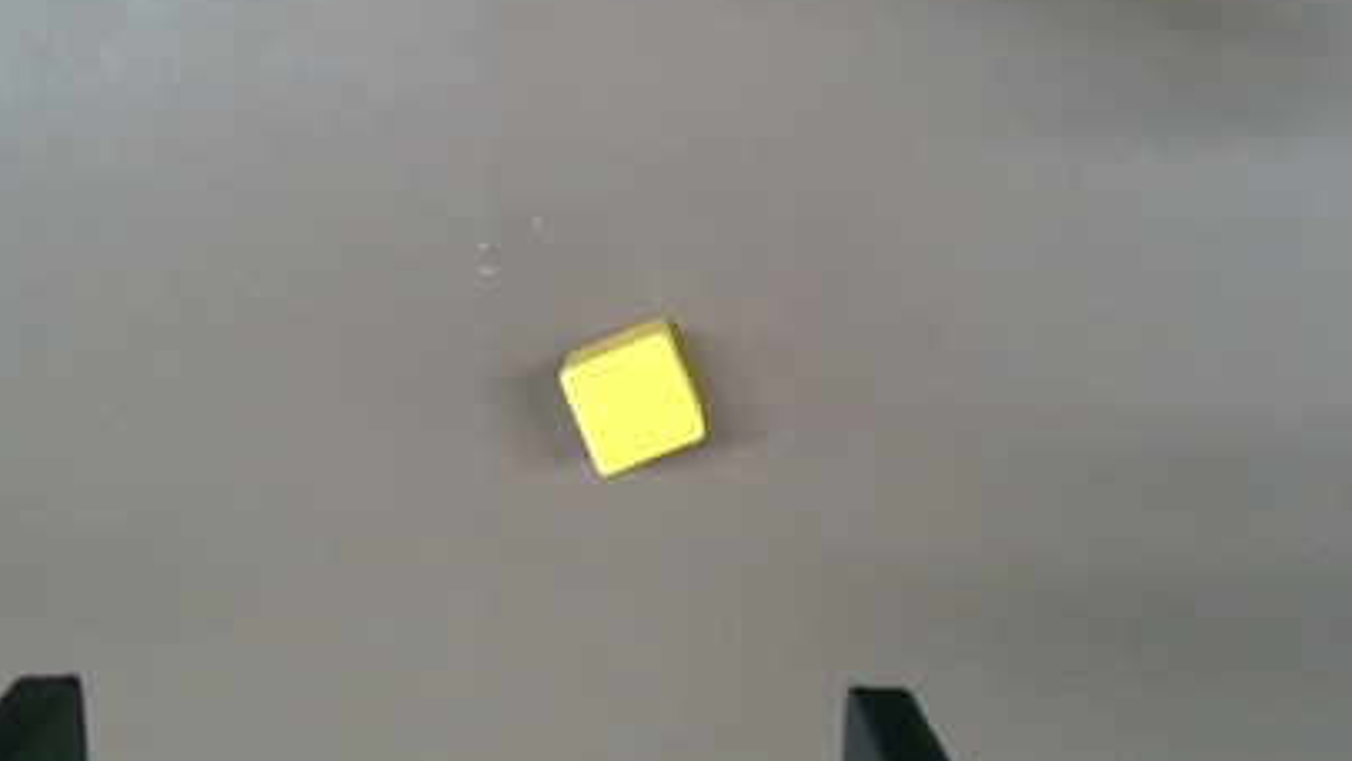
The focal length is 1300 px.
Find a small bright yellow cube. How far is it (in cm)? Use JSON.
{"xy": [632, 392], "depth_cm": 55.9}
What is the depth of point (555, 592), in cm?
61.8
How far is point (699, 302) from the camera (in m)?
0.60
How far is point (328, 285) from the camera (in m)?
0.61
